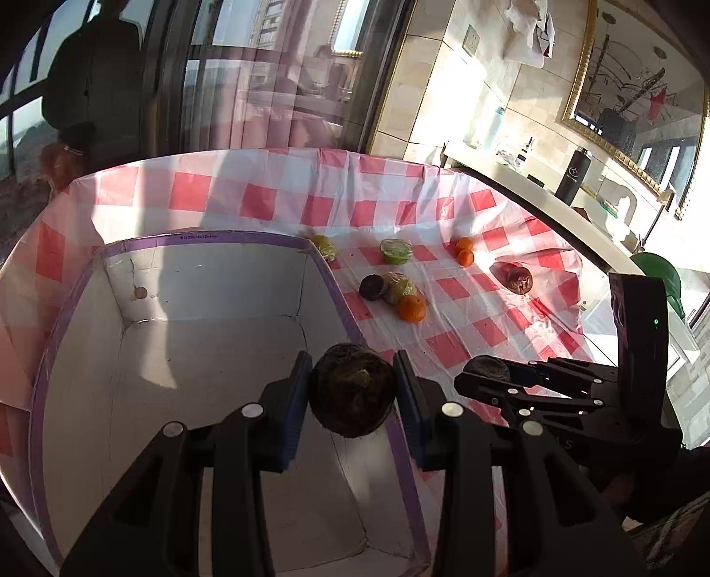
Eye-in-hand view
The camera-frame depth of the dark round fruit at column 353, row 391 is 0.097 metres.
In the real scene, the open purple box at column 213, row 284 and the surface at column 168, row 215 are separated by 0.147 metres, point to point.
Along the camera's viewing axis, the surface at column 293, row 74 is 0.503 metres out.
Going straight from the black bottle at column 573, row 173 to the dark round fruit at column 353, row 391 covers 0.910 metres.
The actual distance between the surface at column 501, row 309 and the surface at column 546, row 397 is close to 0.404 metres.
